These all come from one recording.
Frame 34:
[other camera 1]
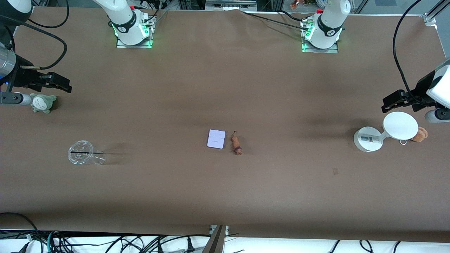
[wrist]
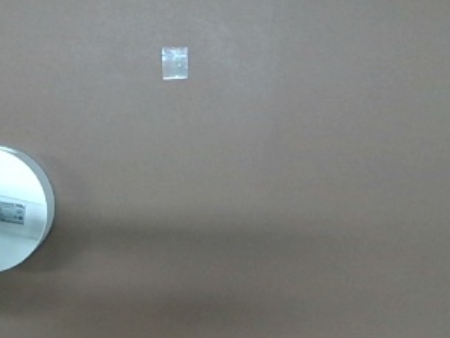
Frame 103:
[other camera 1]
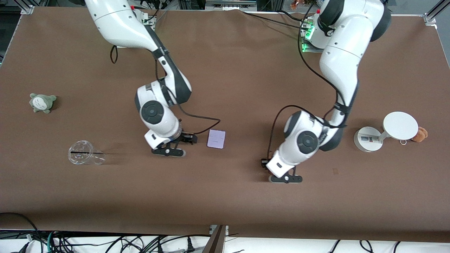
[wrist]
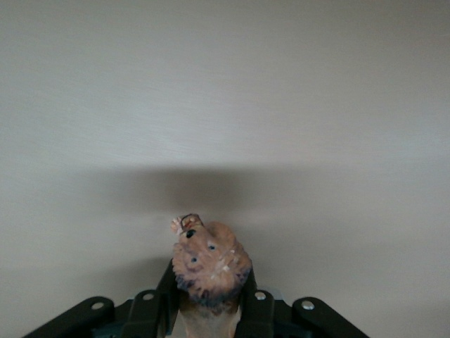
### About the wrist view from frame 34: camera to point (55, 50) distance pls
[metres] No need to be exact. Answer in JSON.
{"result_m": 0.54}

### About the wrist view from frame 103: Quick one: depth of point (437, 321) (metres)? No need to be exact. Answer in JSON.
{"result_m": 0.21}

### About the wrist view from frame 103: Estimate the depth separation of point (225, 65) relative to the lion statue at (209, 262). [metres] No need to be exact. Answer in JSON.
{"result_m": 0.06}

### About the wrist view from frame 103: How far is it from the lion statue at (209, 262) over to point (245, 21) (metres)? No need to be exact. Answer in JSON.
{"result_m": 0.16}

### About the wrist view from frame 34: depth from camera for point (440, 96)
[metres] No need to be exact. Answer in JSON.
{"result_m": 0.59}

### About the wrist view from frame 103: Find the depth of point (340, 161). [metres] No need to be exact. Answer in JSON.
{"result_m": 0.20}

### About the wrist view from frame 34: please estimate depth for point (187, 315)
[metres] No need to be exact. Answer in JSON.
{"result_m": 0.58}

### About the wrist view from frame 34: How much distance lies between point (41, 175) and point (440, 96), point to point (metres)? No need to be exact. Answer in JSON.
{"result_m": 0.39}

